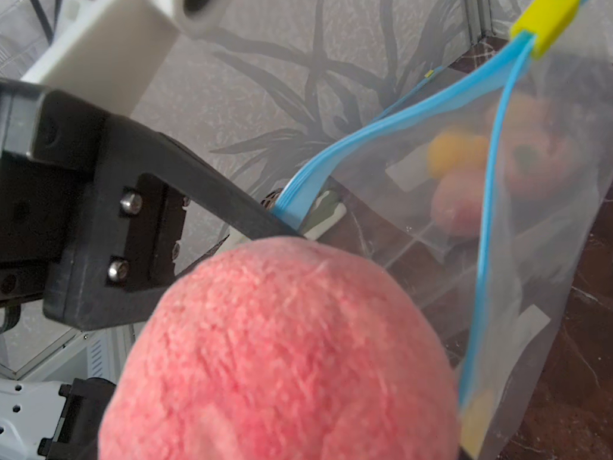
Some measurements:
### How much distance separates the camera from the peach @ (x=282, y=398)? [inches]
2.5 inches

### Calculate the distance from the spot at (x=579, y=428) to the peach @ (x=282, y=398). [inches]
14.8 inches

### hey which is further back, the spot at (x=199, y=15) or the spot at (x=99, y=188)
the spot at (x=199, y=15)

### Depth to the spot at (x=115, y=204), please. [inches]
4.9 inches

